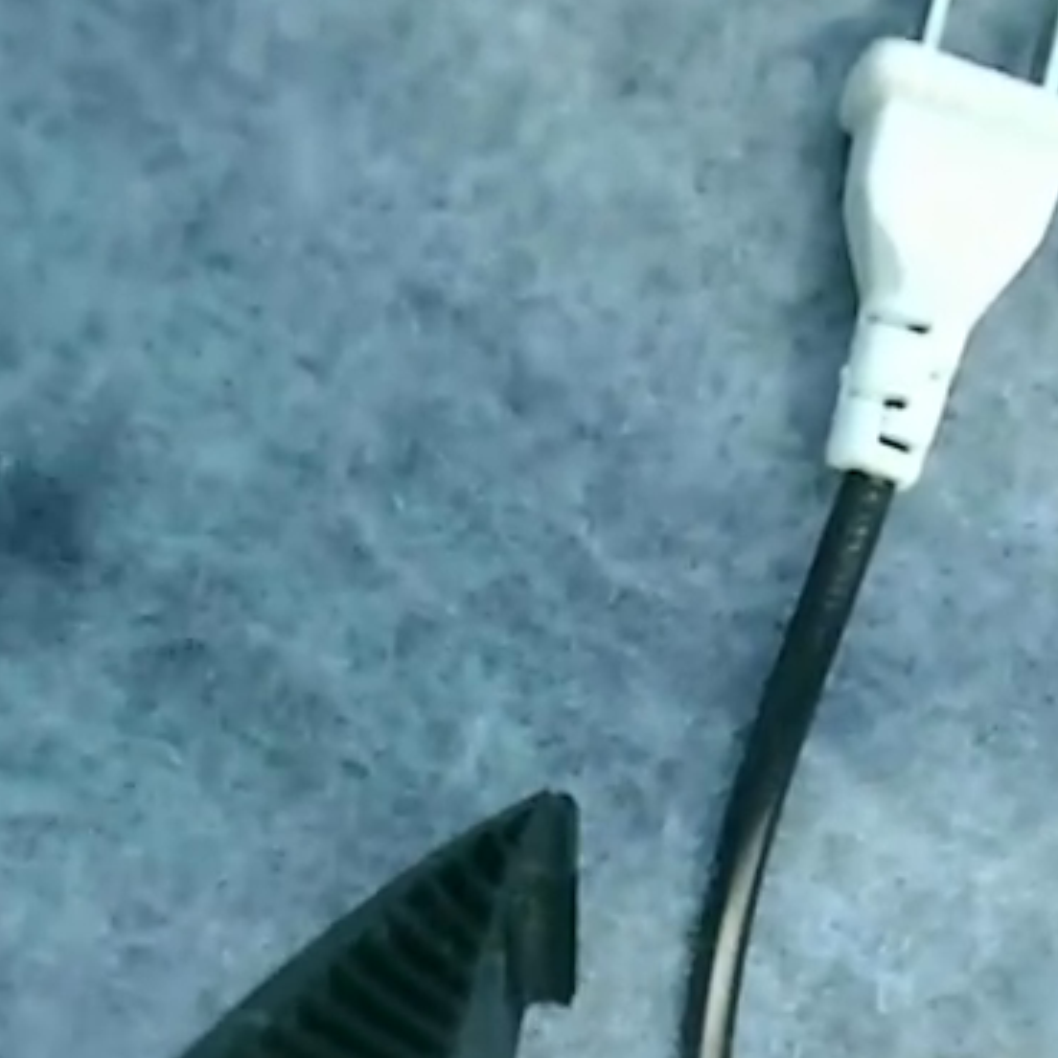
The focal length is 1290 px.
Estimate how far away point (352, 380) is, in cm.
12.3
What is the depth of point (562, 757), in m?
0.127
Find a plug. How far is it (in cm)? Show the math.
Pixel: (970, 148)
Edge pixels: (848, 161), (1028, 259)
Size in pixels = √((1028 − 848)² + (259 − 161)²) = 205 px
Actual size ≈ 1.9 cm
Depth = focal length × actual size / size in pixels = 1290 × 1.9 / 205 = 12.0 cm
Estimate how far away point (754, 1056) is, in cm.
13.1
